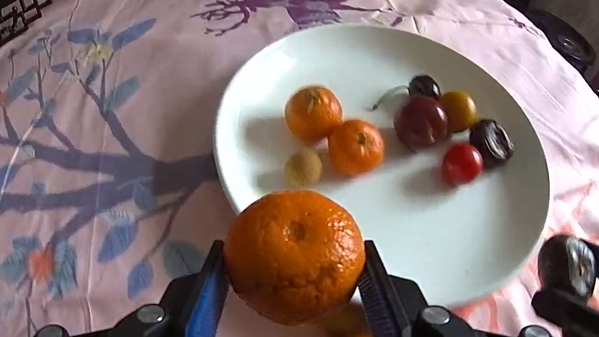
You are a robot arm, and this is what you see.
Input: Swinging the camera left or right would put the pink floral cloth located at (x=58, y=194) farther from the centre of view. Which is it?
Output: right
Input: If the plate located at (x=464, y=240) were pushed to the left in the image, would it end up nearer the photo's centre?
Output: yes
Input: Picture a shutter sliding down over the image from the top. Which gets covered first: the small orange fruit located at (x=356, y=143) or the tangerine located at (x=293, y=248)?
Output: the small orange fruit
